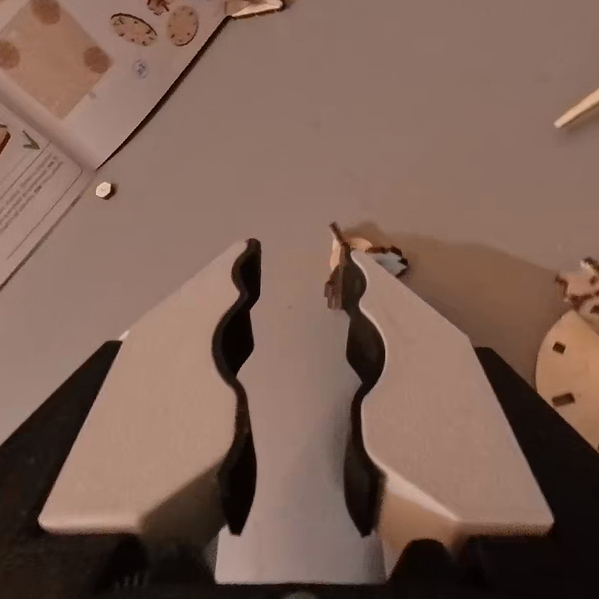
**Estimate depth: the grey table at [418, 34].**
21.3 centimetres

**Ranking pixel [177, 380] and pixel [469, 65] by distance from the camera, which comes out farther?**
pixel [469, 65]

**Pixel [505, 200]: more than 24 centimetres from the lens or not? Write 1 for yes and 0 for no.**
0

